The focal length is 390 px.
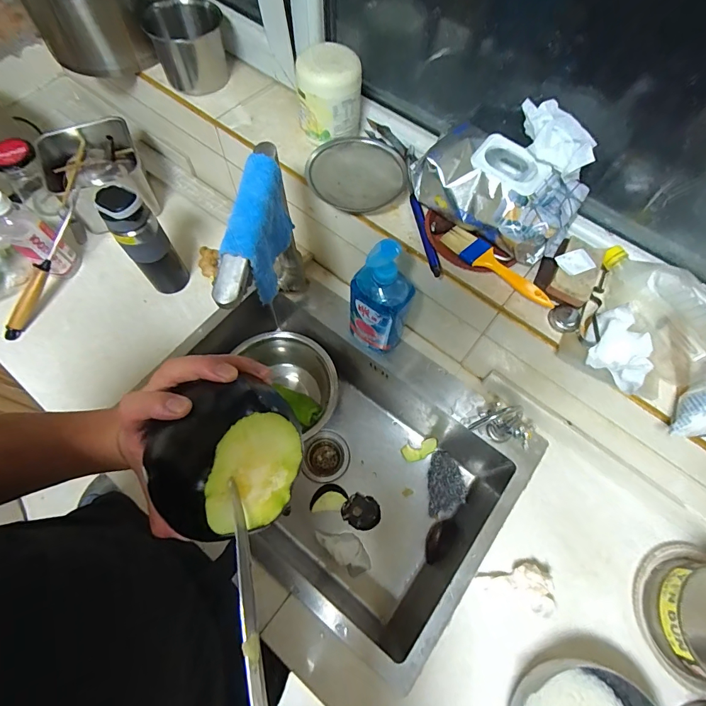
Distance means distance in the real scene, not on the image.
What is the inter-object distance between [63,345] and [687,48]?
173.7 cm

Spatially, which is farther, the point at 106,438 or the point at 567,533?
the point at 567,533

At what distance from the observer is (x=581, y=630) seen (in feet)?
1.921

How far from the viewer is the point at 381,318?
2.066ft

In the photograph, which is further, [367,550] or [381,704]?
[367,550]

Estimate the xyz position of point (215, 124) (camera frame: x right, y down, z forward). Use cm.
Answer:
(-25.7, -42.9, 72.9)

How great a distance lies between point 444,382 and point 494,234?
0.933 feet

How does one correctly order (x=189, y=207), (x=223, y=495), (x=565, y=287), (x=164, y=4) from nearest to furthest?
(x=223, y=495)
(x=565, y=287)
(x=164, y=4)
(x=189, y=207)

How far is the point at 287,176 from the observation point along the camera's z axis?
676 mm

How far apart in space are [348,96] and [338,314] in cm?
37.0

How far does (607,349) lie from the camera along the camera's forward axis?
1.705 ft

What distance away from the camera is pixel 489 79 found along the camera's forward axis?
2.748ft

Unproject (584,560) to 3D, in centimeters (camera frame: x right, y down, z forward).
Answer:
(37.5, 33.6, 63.0)

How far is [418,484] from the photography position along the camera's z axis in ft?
2.795

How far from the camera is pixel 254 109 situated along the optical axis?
0.730m

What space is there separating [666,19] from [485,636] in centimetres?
151.9

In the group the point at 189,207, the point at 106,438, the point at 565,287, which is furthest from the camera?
the point at 189,207

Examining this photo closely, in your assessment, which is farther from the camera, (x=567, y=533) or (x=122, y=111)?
(x=122, y=111)

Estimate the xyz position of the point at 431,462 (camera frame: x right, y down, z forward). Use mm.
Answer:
(175, 241, 862)

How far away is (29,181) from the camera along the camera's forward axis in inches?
33.39

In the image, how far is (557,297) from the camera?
545 millimetres

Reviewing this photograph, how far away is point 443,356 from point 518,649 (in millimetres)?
478

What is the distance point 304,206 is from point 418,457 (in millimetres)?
581
